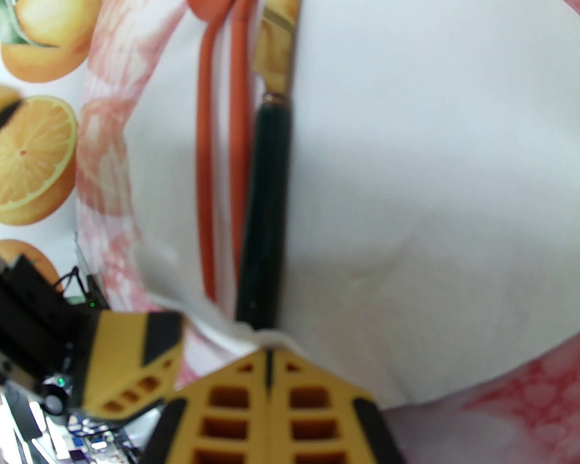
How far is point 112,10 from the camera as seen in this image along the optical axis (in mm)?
310

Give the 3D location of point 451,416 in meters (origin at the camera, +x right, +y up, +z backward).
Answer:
(0.048, -0.053, -0.055)

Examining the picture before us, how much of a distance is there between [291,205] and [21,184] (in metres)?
0.664

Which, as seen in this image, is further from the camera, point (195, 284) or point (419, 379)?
point (195, 284)

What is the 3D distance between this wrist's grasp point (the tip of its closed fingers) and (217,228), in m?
0.057

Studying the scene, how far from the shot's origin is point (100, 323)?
126 mm

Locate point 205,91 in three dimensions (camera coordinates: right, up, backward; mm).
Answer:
(-26, 50, -109)

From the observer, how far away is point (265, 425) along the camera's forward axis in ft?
0.170

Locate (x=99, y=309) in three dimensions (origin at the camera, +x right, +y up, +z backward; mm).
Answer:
(-227, -119, -335)

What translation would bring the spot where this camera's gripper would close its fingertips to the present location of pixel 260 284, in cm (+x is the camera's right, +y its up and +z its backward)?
(-0.6, 2.9, -0.2)

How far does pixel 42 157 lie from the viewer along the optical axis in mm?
489

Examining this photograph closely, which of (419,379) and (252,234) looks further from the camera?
(252,234)

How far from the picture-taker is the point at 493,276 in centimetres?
5.0

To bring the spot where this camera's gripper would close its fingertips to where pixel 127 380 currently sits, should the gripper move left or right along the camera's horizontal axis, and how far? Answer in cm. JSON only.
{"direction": "left", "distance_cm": 5.9}

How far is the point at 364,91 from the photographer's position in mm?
69

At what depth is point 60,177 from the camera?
1.741 ft

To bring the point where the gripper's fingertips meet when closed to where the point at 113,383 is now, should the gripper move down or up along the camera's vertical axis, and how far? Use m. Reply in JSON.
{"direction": "down", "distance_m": 0.017}

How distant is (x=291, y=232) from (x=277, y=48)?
5.8 cm

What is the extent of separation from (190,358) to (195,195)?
0.099m

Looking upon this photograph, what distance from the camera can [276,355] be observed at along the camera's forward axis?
0.272ft

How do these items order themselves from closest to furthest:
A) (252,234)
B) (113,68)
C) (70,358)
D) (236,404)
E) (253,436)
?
(253,436), (236,404), (252,234), (70,358), (113,68)

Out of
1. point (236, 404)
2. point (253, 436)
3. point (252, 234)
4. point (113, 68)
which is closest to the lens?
point (253, 436)

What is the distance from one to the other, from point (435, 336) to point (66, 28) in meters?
0.766

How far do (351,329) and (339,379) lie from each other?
0.015 meters

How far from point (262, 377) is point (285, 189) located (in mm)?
53

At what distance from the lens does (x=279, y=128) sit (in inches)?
3.29

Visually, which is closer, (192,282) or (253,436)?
(253,436)
